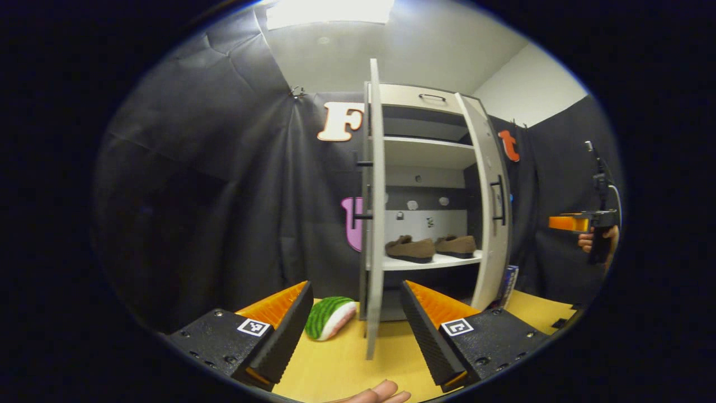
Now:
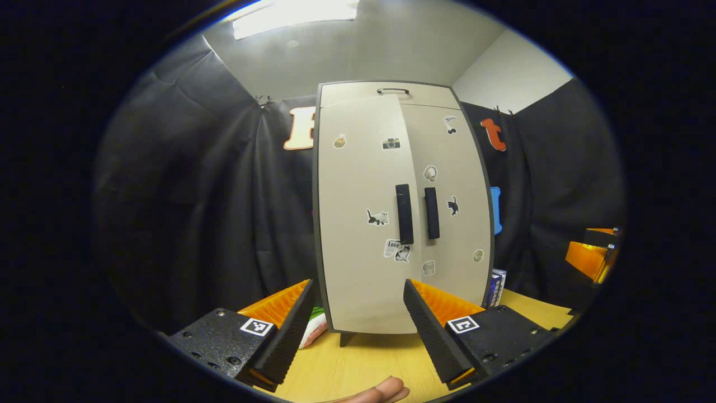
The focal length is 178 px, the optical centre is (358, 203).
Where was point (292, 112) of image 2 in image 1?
[326, 105]
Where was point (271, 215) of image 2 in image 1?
[298, 202]
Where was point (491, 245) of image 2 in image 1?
[508, 240]
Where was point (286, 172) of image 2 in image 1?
[317, 162]
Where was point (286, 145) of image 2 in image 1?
[320, 136]
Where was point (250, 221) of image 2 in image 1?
[277, 206]
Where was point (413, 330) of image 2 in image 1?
hidden
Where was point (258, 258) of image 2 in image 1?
[280, 244]
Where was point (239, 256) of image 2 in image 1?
[263, 241]
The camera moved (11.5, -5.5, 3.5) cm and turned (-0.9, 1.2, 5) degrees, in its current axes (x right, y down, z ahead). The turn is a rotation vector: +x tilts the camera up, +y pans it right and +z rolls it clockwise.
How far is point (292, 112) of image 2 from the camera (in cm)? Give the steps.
Match in image 1: (326, 105)
Lens distortion: too large to triangulate
Depth by eye: about 83.8 cm
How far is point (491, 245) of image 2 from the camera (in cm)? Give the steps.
Match in image 1: (508, 240)
Lens distortion: too large to triangulate
Depth by eye: about 42.1 cm
